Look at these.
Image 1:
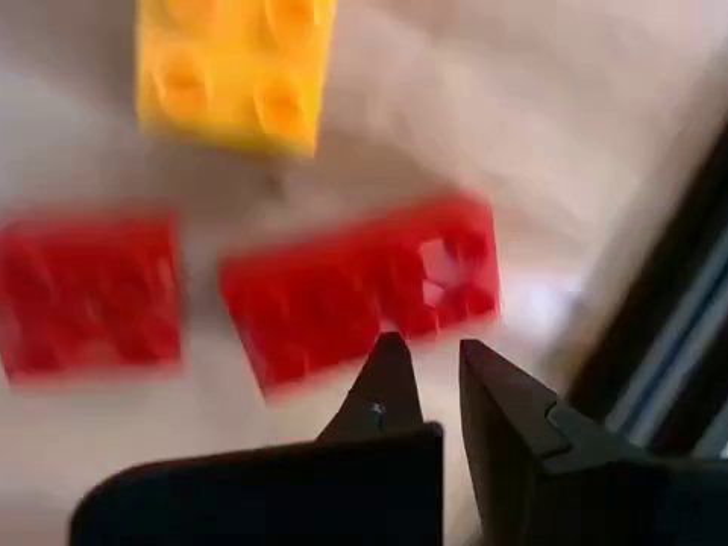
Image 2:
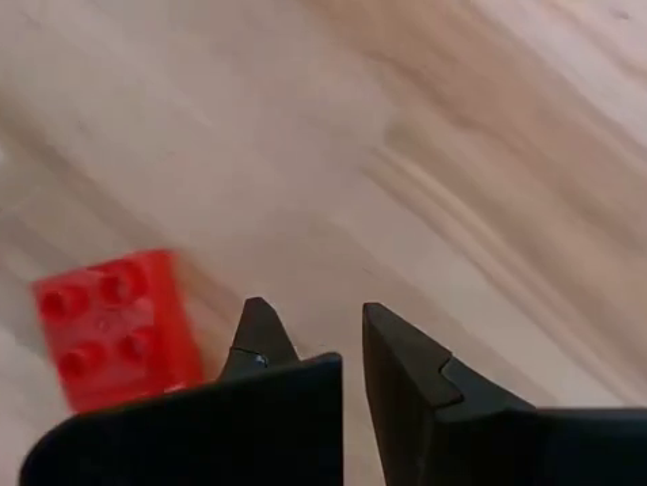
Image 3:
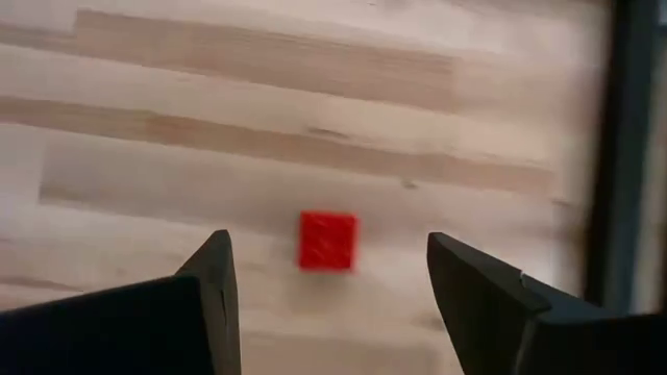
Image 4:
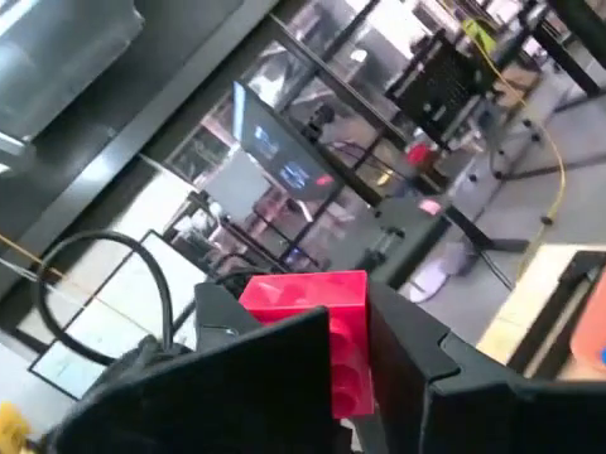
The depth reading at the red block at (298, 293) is 11 cm.
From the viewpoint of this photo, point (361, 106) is 353 cm away.
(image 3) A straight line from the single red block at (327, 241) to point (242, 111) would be 9 cm long.
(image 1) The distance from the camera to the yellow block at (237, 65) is 9 cm.
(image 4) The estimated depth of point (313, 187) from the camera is 102 cm.
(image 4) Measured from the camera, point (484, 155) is 330 cm away.
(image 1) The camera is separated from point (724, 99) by 14 cm.
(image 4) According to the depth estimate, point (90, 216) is 319 cm from the camera.
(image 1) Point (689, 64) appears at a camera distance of 14 cm.
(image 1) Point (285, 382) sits 12 cm from the camera.
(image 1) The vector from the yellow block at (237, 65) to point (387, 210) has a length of 5 cm.
